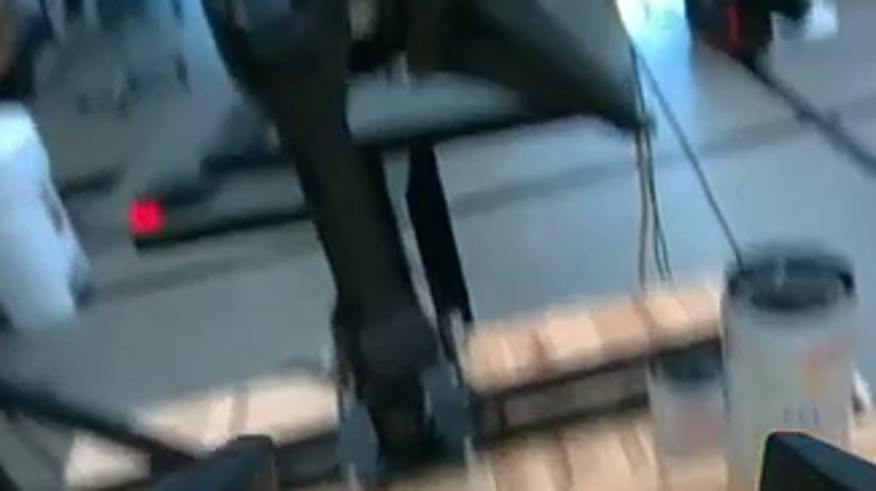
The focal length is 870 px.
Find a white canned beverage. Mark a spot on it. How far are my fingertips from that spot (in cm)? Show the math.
Where the fingertips would meet: at (528, 466), depth ≈ 10.9 cm
White canned beverage: at (791, 281), depth ≈ 37.7 cm
Ahead = object depth − fingertip depth = 37.7 − 10.9 = 26.8 cm
Right of the fingertips ≈ 14.1 cm
Down from the fingertips ≈ -3.4 cm
Total distance = √(ahead² + right² + down²) = √(26.8² + 14.1² + (-3.4)²) = 30.5 cm
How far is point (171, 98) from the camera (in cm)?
460.1
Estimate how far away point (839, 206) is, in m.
2.53
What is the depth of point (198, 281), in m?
2.91
